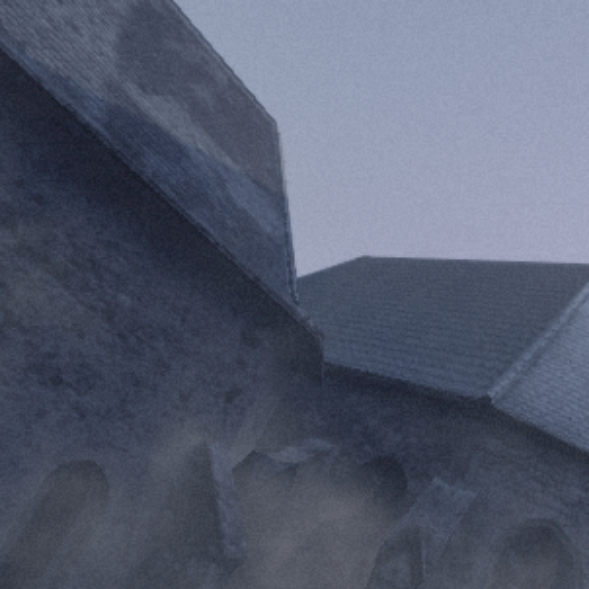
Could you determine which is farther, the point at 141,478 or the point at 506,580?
the point at 506,580

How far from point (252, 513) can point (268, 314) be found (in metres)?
3.09

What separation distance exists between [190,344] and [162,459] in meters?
1.61

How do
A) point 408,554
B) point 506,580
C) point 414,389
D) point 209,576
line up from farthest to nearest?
point 414,389 → point 506,580 → point 209,576 → point 408,554

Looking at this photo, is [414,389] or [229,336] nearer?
[229,336]

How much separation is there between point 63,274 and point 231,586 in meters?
5.38

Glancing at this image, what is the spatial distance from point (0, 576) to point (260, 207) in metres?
6.54

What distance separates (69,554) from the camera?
25.1 ft

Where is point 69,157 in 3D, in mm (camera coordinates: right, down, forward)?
(-2616, -1561, 7248)

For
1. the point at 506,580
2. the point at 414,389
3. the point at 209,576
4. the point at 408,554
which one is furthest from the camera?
the point at 414,389

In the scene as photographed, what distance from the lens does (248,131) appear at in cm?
1193

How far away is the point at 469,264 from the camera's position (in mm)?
15194

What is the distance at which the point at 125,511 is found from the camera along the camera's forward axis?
7.93 meters

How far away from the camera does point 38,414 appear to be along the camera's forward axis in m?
7.13

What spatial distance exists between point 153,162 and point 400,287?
812 centimetres

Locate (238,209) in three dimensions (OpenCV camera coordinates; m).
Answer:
(-0.87, -1.25, 9.60)

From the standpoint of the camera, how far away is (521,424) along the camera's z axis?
29.1 ft

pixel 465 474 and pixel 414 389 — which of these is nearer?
pixel 465 474

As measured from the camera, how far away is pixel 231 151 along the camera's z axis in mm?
10612

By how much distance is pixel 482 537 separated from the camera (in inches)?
331

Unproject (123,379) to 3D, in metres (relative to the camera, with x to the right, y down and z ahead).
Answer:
(-2.20, 1.11, 7.82)

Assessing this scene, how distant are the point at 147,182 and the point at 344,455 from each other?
5.64 m

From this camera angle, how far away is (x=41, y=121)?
7.03 meters
